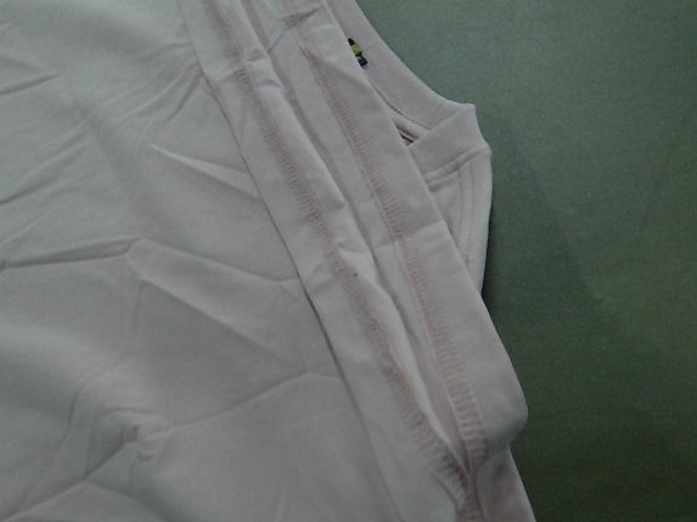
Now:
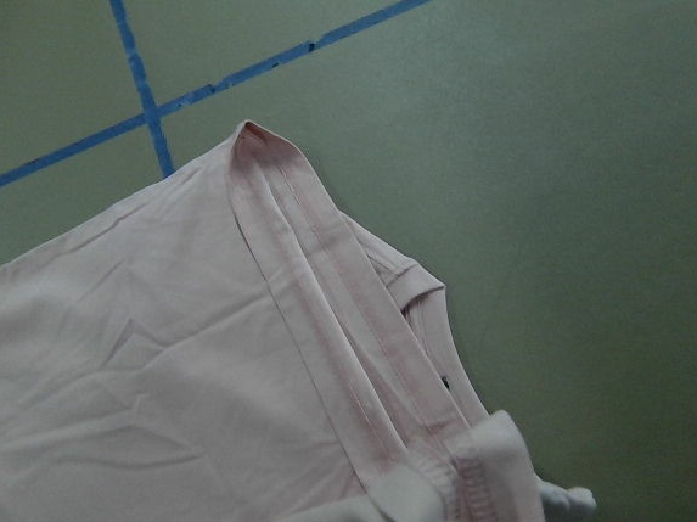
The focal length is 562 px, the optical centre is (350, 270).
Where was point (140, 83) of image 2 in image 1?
out of view
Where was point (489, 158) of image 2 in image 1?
out of view
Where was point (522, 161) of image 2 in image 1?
out of view
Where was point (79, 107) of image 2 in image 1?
out of view
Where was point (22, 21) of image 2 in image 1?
out of view
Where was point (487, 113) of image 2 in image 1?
out of view
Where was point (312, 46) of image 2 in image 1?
out of view
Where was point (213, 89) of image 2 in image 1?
out of view
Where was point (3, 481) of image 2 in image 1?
out of view
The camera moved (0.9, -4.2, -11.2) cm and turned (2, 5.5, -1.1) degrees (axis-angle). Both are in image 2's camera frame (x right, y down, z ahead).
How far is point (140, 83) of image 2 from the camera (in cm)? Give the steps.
Match in image 1: out of view, so can't triangulate
Estimated depth ≈ 41.9 cm
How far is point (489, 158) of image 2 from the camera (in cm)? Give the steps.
Match in image 1: out of view, so can't triangulate
Estimated depth ≈ 35.7 cm
